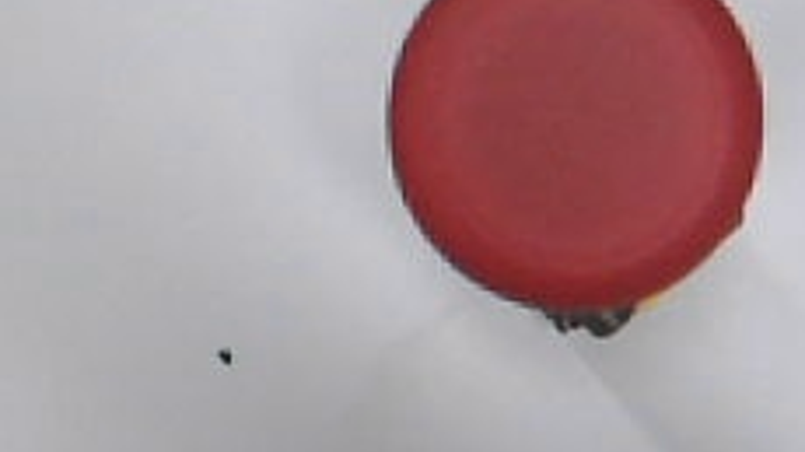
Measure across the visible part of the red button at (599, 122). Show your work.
Actual size ≈ 3.7 cm
Opposite edges: (390, 122), (761, 122)
Size in the image = 761 − 390 = 371 px
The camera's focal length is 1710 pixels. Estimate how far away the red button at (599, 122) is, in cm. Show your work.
Distance from the camera = focal length × actual size / size in the image = 1710 × 3.7 / 371 = 17.1 cm
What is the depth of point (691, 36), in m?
0.171
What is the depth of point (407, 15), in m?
0.244
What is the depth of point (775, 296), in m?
0.247
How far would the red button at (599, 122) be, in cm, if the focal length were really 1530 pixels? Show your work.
Distance from the camera = focal length × actual size / size in the image = 1530 × 3.7 / 371 = 15.3 cm
